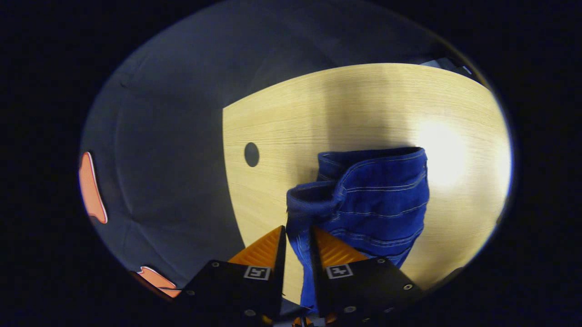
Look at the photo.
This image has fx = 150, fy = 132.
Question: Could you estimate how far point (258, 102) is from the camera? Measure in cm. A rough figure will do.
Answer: 29 cm.

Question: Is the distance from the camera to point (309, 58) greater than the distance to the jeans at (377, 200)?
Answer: Yes.

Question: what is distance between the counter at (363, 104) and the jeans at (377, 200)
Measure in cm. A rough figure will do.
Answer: 14 cm.

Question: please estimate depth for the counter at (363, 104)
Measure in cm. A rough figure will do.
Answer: 16 cm.

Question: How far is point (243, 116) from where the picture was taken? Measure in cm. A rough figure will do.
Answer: 34 cm.

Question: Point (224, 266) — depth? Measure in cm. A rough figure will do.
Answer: 6 cm.

